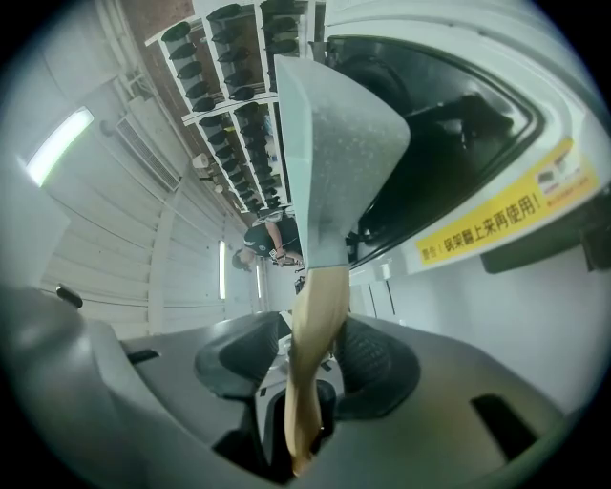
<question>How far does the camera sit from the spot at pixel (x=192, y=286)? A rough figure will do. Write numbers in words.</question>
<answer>Seven feet.</answer>
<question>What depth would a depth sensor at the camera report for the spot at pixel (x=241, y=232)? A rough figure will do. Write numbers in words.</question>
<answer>Sixteen feet.</answer>
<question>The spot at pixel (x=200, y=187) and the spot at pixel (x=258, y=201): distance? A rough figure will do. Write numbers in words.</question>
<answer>Five feet.</answer>
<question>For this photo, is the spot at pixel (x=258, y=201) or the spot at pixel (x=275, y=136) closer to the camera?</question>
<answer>The spot at pixel (x=275, y=136).</answer>
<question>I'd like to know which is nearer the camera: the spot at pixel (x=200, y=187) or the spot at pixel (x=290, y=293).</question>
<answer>The spot at pixel (x=200, y=187).</answer>
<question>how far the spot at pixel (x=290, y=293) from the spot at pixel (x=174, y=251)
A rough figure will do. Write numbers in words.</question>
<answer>Fourteen feet.</answer>
